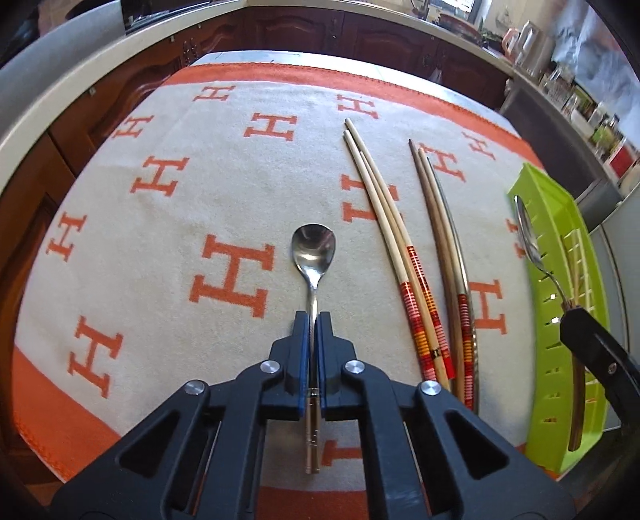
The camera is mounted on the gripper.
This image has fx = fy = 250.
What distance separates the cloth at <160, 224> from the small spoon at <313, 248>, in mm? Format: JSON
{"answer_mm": 108}
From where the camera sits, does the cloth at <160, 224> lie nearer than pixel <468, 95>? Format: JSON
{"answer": true}
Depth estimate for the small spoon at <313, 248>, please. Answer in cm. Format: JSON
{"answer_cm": 14.6}
